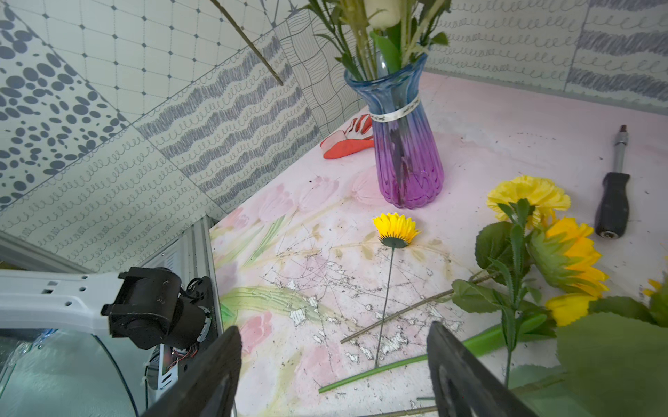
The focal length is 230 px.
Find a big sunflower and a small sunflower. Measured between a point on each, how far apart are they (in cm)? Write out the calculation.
Big sunflower: pixel (562, 251), depth ~ 23.1 cm
Small sunflower: pixel (395, 228), depth ~ 33.7 cm
Difference across the image ~ 13.6 cm
Depth difference = 33.7 - 23.1 = 10.6 cm
Total distance = sqrt(difference across the image**2 + depth difference**2) = sqrt(13.6**2 + 10.6**2) = 17.2 cm
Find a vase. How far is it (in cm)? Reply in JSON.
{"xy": [409, 167], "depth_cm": 33.2}
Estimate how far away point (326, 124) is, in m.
0.690
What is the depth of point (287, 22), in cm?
52.1
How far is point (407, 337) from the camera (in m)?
0.289
